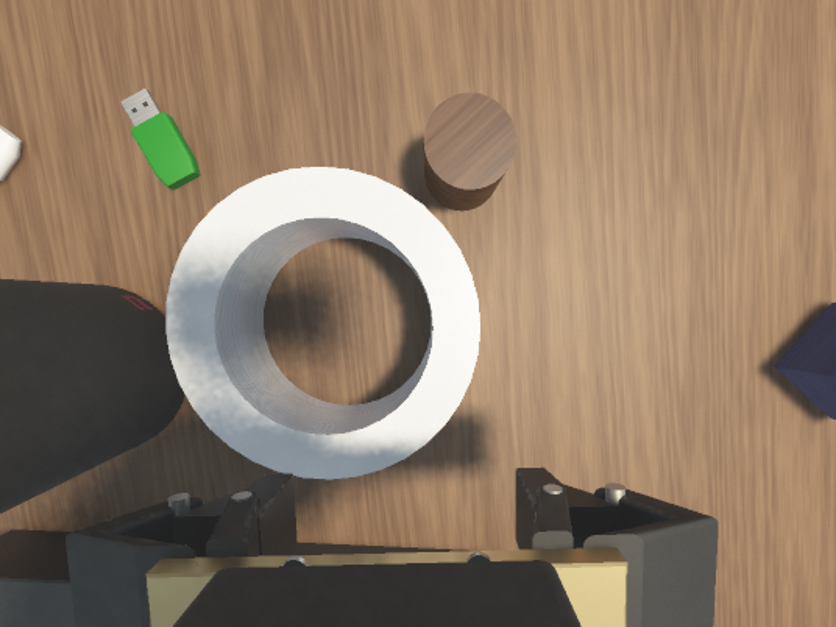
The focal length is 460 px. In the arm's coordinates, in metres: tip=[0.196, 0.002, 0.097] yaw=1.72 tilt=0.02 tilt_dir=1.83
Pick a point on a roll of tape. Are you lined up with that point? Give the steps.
Roll of tape: at (237, 347)
Spot straight below the gripper: (412, 430)
Gap right in the image ≈ -0.065 m
Gap up in the image ≈ 0.044 m
Image right, in the arm's axes = (cos(yaw), sin(yaw)) = (cos(1.72), sin(1.72)) = (-0.149, 0.989)
Image up, in the arm's axes = (-sin(yaw), cos(yaw)) = (-0.989, -0.149)
Move = gap right * image right + gap up * image up = -0.065 * (-0.149, 0.989) + 0.044 * (-0.989, -0.149) = (-0.034, -0.071) m
New position = tip + move = (0.196, 0.002) + (-0.034, -0.071) = (0.162, -0.069) m
Length of the move = sqrt((-0.034)^2 + (-0.071)^2) = 0.079 m
Lined up (within 0.02 m)? 0.079 >= 0.02, so no
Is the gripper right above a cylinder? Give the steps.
Cylinder: at (467, 150)
Spot straight below the gripper: (412, 430)
Gap right in the image ≈ 0.024 m
Gap up in the image ≈ 0.114 m
Image right, in the arm's axes = (cos(yaw), sin(yaw)) = (cos(1.72), sin(1.72)) = (-0.149, 0.989)
Image up, in the arm's axes = (-sin(yaw), cos(yaw)) = (-0.989, -0.149)
Move = gap right * image right + gap up * image up = 0.024 * (-0.149, 0.989) + 0.114 * (-0.989, -0.149) = (-0.116, 0.007) m
New position = tip + move = (0.196, 0.002) + (-0.116, 0.007) = (0.080, 0.009) m
Length of the move = sqrt((-0.116)^2 + 0.007^2) = 0.116 m
Lined up (within 0.02 m)? 0.116 >= 0.02, so no
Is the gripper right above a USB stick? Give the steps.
USB stick: at (161, 141)
Spot straight below the gripper: (412, 430)
Gap right in the image ≈ -0.100 m
Gap up in the image ≈ 0.129 m
Image right, in the arm's axes = (cos(yaw), sin(yaw)) = (cos(1.72), sin(1.72)) = (-0.149, 0.989)
Image up, in the arm's axes = (-sin(yaw), cos(yaw)) = (-0.989, -0.149)
Move = gap right * image right + gap up * image up = -0.100 * (-0.149, 0.989) + 0.129 * (-0.989, -0.149) = (-0.113, -0.118) m
New position = tip + move = (0.196, 0.002) + (-0.113, -0.118) = (0.083, -0.116) m
Length of the move = sqrt((-0.113)^2 + (-0.118)^2) = 0.163 m
Lined up (within 0.02 m)? 0.163 >= 0.02, so no
